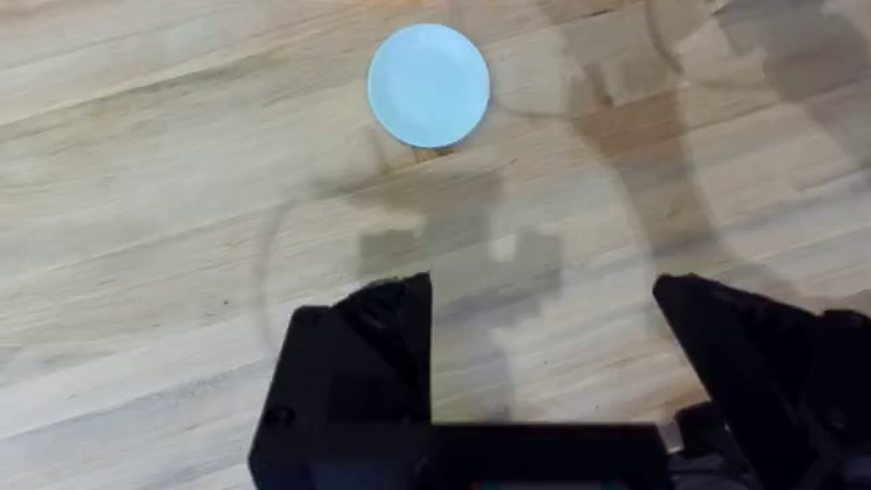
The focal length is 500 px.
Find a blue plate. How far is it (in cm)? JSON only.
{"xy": [429, 83], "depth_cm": 46.8}
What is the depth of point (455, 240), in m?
0.484
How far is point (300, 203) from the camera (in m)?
0.471
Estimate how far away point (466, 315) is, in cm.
48.9
